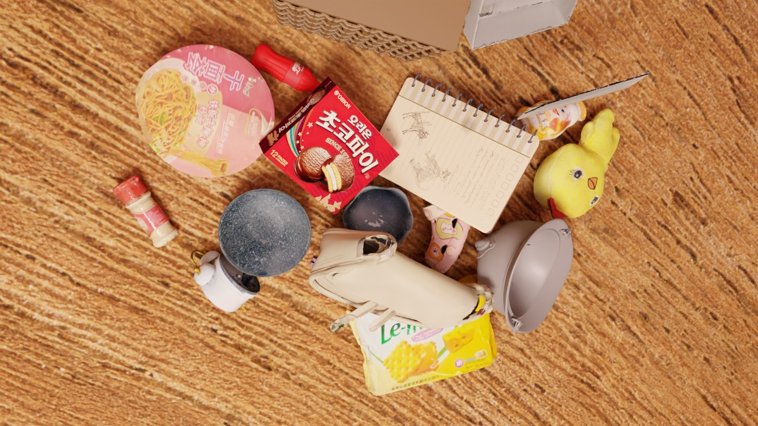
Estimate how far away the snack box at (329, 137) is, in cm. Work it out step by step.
Endpoints: (294, 108), (367, 186)
Actual span ≈ 15.1 cm
Apparent span = √((367 - 294)² + (186 - 108)²) = 107 px
Focal length ≈ 540 px
Depth = focal length · actual span / apparent span = 540 · 15.1 / 107 = 76.2 cm
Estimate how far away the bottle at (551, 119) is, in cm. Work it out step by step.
Endpoints: (519, 120), (586, 114)
Actual span ≈ 10.7 cm
Apparent span = √((586 - 519)² + (120 - 114)²) = 67 px
Depth = focal length · actual span / apparent span = 540 · 10.7 / 67 = 86.2 cm
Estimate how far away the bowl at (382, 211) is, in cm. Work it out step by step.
Endpoints: (342, 216), (413, 216)
Actual span ≈ 11.2 cm
Apparent span = 413 - 342 = 71 px
Depth = focal length · actual span / apparent span = 540 · 11.2 / 71 = 85.2 cm
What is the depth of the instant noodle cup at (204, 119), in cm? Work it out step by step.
Endpoints: (137, 111), (274, 111)
Actual span ≈ 19.5 cm
Apparent span = 274 - 137 = 137 px
Depth = focal length · actual span / apparent span = 540 · 19.5 / 137 = 76.9 cm
